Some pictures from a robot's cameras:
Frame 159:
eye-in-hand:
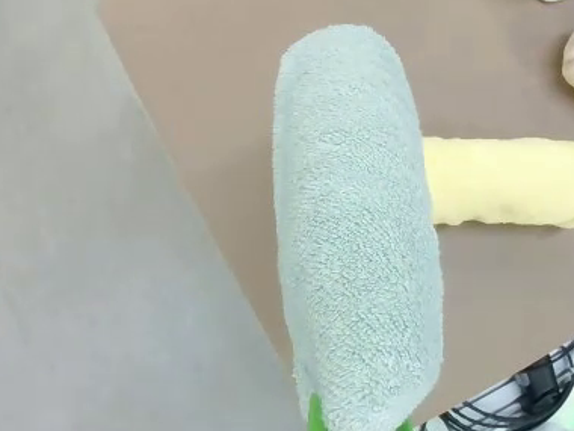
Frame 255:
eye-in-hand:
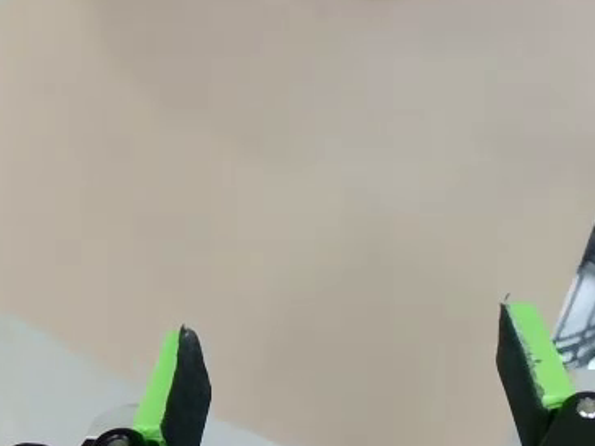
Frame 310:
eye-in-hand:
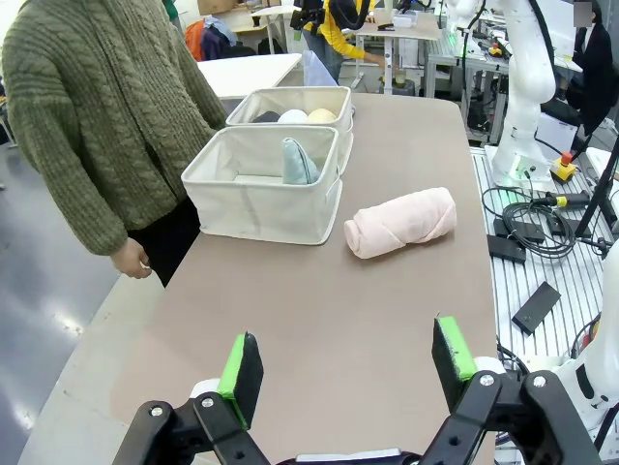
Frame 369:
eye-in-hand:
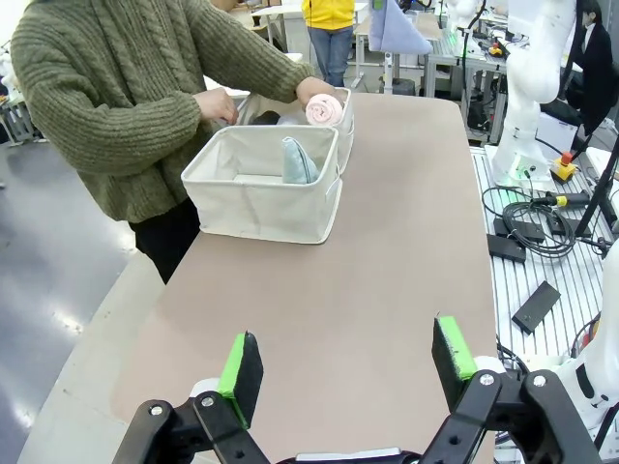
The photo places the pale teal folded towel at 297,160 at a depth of fifty-eight centimetres.
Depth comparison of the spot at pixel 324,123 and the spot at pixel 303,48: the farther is the spot at pixel 303,48.
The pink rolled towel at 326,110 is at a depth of seventy-five centimetres.
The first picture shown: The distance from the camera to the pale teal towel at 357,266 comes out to thirteen centimetres.
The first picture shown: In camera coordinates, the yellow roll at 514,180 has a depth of forty-five centimetres.
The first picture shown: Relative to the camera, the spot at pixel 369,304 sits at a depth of thirteen centimetres.
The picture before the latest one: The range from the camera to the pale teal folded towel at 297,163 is fifty-nine centimetres.
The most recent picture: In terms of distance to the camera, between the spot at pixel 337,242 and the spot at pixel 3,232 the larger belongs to the spot at pixel 3,232.
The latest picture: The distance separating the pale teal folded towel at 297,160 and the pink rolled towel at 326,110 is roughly twenty-four centimetres.
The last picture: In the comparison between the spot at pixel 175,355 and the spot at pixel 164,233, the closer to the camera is the spot at pixel 175,355.
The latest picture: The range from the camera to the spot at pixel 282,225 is sixty-six centimetres.
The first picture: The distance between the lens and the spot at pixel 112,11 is fifty-seven centimetres.
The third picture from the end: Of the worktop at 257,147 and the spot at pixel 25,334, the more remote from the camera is the spot at pixel 25,334.
